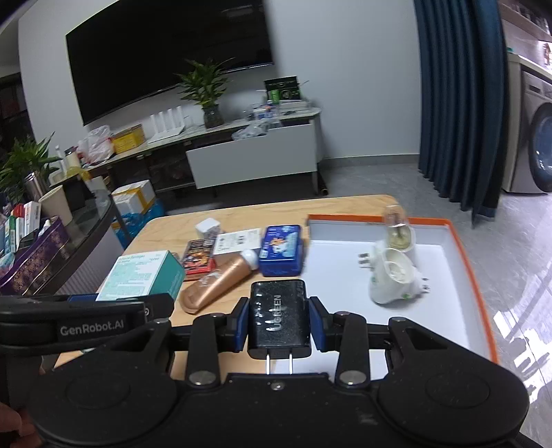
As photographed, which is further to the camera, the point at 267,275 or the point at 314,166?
the point at 314,166

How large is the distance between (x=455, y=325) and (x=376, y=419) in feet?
0.946

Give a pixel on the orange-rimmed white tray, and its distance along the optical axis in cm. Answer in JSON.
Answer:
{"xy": [443, 298], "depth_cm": 28.0}

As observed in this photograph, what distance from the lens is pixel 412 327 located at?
80 mm

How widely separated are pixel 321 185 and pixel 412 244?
116.5 cm

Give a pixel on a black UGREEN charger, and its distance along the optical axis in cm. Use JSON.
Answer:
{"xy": [280, 310], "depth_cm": 13.0}

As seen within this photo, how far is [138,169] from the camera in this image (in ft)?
4.240

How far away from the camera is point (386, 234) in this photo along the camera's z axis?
0.983 feet

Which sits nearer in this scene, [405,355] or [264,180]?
[405,355]

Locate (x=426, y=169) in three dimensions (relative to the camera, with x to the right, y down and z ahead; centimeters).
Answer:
(92.9, -45.3, 137.0)

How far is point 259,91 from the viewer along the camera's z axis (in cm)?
136.4

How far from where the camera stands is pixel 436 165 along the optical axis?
1.222 m

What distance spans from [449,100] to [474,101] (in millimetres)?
193

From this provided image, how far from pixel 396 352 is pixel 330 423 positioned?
4.2 centimetres

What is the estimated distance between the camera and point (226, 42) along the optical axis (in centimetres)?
110.2

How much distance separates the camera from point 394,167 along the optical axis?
62.08 inches

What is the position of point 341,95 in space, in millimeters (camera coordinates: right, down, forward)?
(388, -893, 1360)

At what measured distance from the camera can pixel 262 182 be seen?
1615 millimetres

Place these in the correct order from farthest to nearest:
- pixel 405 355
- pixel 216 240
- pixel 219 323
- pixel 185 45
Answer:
pixel 185 45, pixel 216 240, pixel 219 323, pixel 405 355
